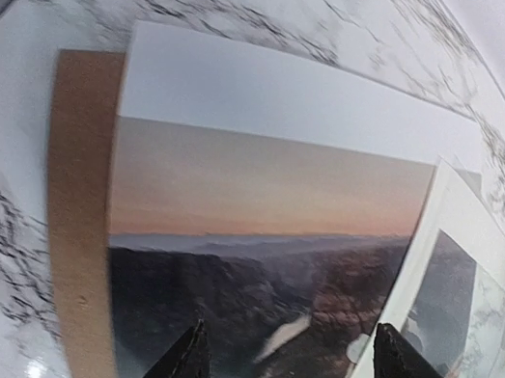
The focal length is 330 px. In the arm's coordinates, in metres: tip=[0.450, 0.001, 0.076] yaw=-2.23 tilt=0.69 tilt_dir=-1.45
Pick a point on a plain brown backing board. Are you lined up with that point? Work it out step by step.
Plain brown backing board: at (87, 80)
Where the gripper would land if it went straight down: (223, 287)
Gap right in the image ~ -0.064 m
Gap up in the image ~ 0.097 m
Image right, in the arm's axes = (cos(yaw), sin(yaw)) = (cos(-2.23), sin(-2.23)) = (-0.612, -0.790)
Image up, in the arm's axes = (-sin(yaw), cos(yaw)) = (0.790, -0.612)
Move = gap right * image right + gap up * image up = -0.064 * (-0.612, -0.790) + 0.097 * (0.790, -0.612) = (0.116, -0.009) m
Goal = tip + move = (0.450, 0.001) + (0.116, -0.009) = (0.566, -0.008) m
Distance to move = sqrt(0.116**2 + (-0.009)**2) = 0.116 m
Lined up (within 0.02 m)? 0.116 >= 0.02, so no
